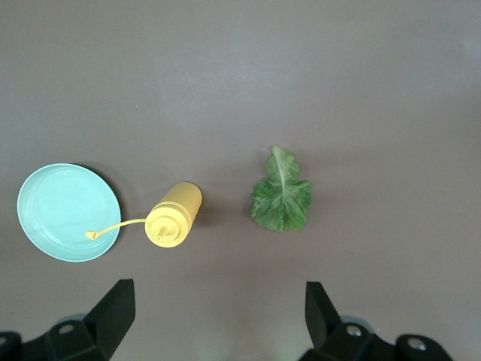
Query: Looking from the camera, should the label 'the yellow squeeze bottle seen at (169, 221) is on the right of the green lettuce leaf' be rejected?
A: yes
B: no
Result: A
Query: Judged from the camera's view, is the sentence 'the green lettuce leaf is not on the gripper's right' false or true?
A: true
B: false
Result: B
